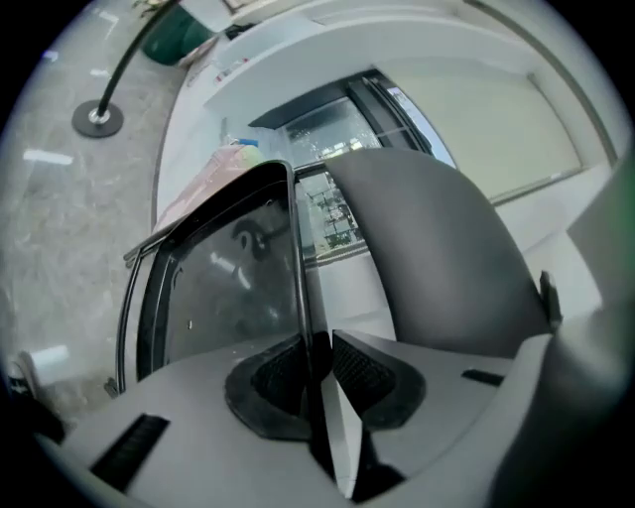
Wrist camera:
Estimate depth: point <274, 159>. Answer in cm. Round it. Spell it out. Sixty-two centimetres
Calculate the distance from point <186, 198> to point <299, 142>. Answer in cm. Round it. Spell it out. Sixty centimetres
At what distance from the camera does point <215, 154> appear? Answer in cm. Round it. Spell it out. Thirty-one centimetres
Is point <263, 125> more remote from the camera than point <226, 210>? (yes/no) Yes
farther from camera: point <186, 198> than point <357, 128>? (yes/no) No
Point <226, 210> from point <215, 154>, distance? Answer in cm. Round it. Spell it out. Thirty centimetres
